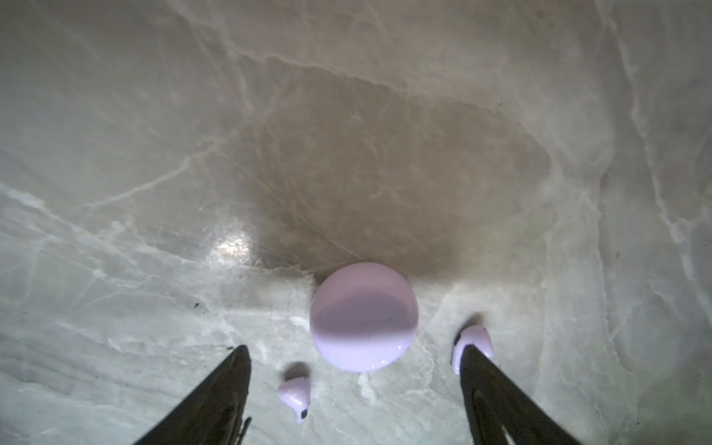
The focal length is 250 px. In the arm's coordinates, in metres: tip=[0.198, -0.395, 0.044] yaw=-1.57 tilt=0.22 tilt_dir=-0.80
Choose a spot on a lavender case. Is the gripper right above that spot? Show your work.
Lavender case: pixel (363, 315)
Going straight down, the gripper lands at: (350, 338)
Offset right in the image ≈ 0.006 m
Offset up in the image ≈ 0.010 m
Image right, in the arm's axes = (cos(yaw), sin(yaw)) = (cos(-1.57), sin(-1.57)) = (0.001, -1.000)
Image up, in the arm's axes = (-sin(yaw), cos(yaw)) = (1.000, 0.001)
Move = offset right × image right + offset up × image up = 0.006 × (0.001, -1.000) + 0.010 × (1.000, 0.001) = (0.010, -0.006) m
Goal = tip + move = (0.198, -0.395) + (0.010, -0.006) = (0.208, -0.401) m
Distance to move = √(0.010² + (-0.006)²) = 0.012 m
Lined up (within 0.02 m)? 0.012 < 0.02, so yes
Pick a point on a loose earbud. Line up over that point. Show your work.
Loose earbud: pixel (295, 397)
Going straight down, the gripper lands at: (350, 338)
Offset right in the image ≈ -0.026 m
Offset up in the image ≈ -0.040 m
Image right, in the arm's axes = (cos(yaw), sin(yaw)) = (cos(-1.57), sin(-1.57)) = (0.001, -1.000)
Image up, in the arm's axes = (-sin(yaw), cos(yaw)) = (1.000, 0.001)
Move = offset right × image right + offset up × image up = -0.026 × (0.001, -1.000) + (-0.040) × (1.000, 0.001) = (-0.040, 0.026) m
Goal = tip + move = (0.198, -0.395) + (-0.040, 0.026) = (0.158, -0.369) m
Distance to move = √((-0.040)² + 0.026²) = 0.048 m
Lined up before moving (within 0.02 m)? 0.048 ≥ 0.02, so no
